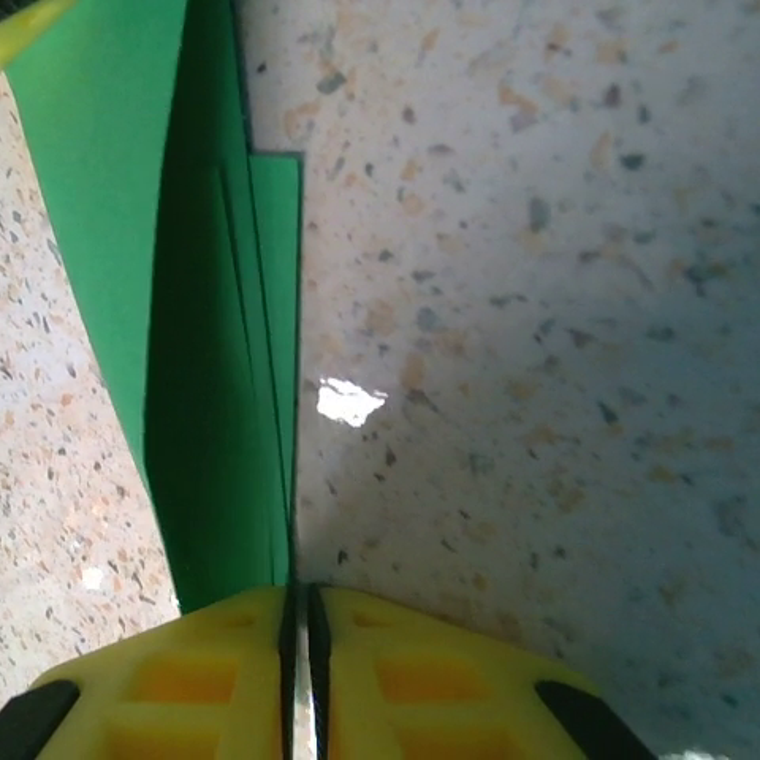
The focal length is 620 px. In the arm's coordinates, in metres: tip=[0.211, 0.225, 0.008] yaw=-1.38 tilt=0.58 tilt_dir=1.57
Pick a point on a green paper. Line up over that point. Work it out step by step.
Green paper: pixel (135, 130)
Where the gripper would land: (310, 608)
Error right in the image ≈ -0.025 m
Error up in the image ≈ 0.068 m
Image right, in the arm's axes = (cos(yaw), sin(yaw)) = (cos(-1.38), sin(-1.38)) = (0.190, -0.982)
Image up, in the arm's axes = (-sin(yaw), cos(yaw)) = (0.982, 0.190)
Move = error right × image right + error up × image up = -0.025 × (0.190, -0.982) + 0.068 × (0.982, 0.190) = (0.062, 0.037) m
New position = tip + move = (0.211, 0.225) + (0.062, 0.037) = (0.273, 0.262) m
Distance to move = √(0.062² + 0.037²) = 0.072 m
Lined up already (within 0.02 m)? 0.072 ≥ 0.02, so no
